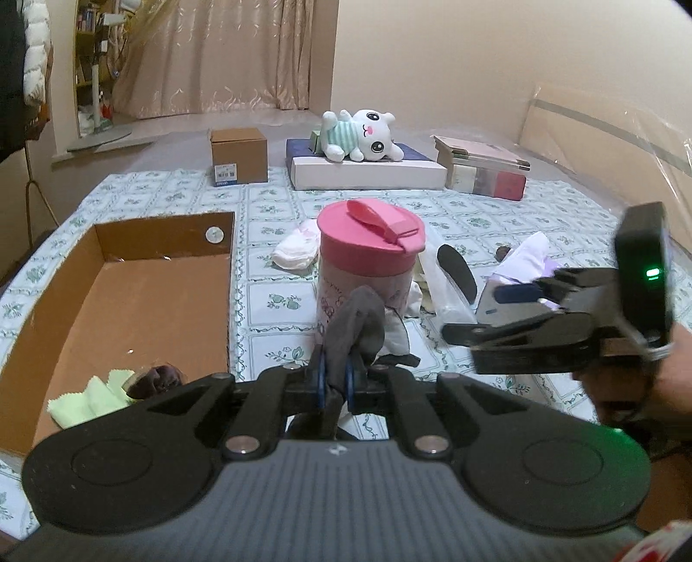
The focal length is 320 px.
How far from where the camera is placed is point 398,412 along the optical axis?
2.92 inches

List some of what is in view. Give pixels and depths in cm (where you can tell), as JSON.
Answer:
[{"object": "floral tablecloth", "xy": [268, 242]}, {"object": "flat white box", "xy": [368, 173], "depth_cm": 67.8}, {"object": "pale green cloth", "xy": [87, 398], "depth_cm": 20.3}, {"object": "cylindrical pink tumbler", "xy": [368, 260], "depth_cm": 23.7}, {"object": "open cardboard tray", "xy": [130, 294], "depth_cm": 34.0}, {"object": "small brown carton", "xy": [239, 156], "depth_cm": 64.4}]

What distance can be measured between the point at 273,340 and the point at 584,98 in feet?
6.38

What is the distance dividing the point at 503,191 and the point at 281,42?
70.39 inches

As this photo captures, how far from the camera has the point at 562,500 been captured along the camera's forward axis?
3.4cm

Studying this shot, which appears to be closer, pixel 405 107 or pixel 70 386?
pixel 70 386

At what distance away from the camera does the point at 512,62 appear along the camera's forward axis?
138.4cm

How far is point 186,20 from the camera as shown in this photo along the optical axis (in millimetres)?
1465

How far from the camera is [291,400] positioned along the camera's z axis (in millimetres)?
94

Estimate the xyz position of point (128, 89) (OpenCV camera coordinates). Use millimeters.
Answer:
(-1432, -1266, 1598)

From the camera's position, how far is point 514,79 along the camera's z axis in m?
1.45

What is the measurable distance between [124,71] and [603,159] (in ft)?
9.60

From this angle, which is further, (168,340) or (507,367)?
(168,340)

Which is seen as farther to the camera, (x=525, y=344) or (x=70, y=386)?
(x=70, y=386)

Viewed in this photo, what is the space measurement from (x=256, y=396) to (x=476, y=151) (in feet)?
2.77

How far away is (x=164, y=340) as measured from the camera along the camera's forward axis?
0.29 meters

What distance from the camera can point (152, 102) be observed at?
1.72 metres

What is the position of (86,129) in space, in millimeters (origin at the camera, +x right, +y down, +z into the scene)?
(-1454, -841, 1299)
